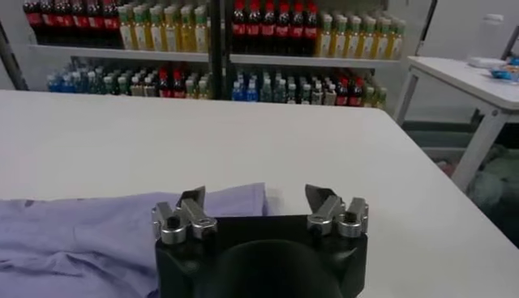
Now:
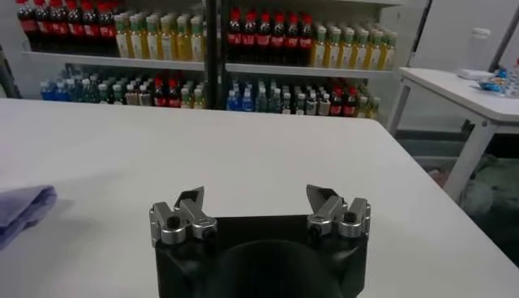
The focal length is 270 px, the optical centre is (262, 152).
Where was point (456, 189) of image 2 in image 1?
[463, 180]
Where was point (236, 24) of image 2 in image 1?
[240, 14]
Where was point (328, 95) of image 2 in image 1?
[333, 86]
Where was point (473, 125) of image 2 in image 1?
[482, 115]
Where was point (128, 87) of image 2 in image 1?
[133, 79]
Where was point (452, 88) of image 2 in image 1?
[462, 77]
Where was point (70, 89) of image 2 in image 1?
[77, 82]
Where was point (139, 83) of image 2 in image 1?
[143, 76]
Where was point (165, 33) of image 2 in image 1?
[169, 24]
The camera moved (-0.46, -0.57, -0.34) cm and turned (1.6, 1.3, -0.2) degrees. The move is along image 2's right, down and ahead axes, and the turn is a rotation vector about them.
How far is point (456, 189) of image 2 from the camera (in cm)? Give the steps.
Same point in image 1: (463, 180)
Lens distortion: small
Without the rotation = (463, 180) rotated by (-1.6, -1.3, 0.2) degrees = (454, 188)
Parallax in x = 454 − 456 = -2 px, too small to triangulate
Estimated depth ≈ 95.1 cm
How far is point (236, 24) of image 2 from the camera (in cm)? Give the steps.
Same point in image 1: (240, 14)
Lens distortion: small
Without the rotation = (240, 14) rotated by (-1.6, -1.3, 0.2) degrees = (235, 23)
Parallax in x = 235 − 236 = -1 px, too small to triangulate
Estimated depth ≈ 130.2 cm
